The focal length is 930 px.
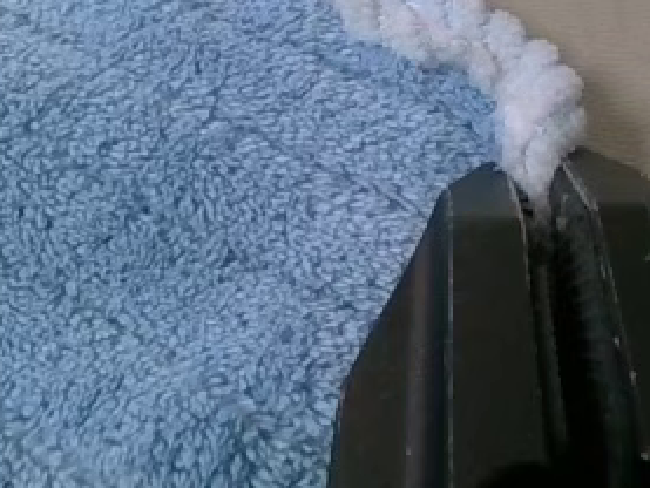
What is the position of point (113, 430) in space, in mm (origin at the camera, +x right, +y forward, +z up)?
(-20, 94, -18)

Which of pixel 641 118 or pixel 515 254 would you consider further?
pixel 641 118

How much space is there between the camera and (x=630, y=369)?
0.201ft

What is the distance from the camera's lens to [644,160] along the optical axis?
100 mm

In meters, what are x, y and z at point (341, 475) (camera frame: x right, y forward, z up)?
(0.001, 0.064, -0.015)

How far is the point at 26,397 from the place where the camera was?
0.099 metres

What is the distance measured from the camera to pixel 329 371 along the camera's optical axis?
9.3 cm

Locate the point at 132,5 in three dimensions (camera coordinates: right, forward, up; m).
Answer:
(-0.023, 0.114, 0.029)

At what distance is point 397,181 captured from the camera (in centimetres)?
9.9

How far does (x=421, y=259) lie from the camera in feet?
0.249

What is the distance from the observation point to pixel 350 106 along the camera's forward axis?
0.103 meters

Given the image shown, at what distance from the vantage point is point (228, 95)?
10.7 cm

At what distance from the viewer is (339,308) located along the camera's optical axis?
9.5 centimetres

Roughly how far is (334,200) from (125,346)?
0.026 meters

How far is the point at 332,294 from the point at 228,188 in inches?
0.69

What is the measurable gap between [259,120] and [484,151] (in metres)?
0.026

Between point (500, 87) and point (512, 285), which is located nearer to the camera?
point (512, 285)

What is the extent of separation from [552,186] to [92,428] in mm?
50

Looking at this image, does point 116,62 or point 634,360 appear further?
point 116,62

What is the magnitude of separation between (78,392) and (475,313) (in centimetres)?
4.7

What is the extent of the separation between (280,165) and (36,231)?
0.027 m
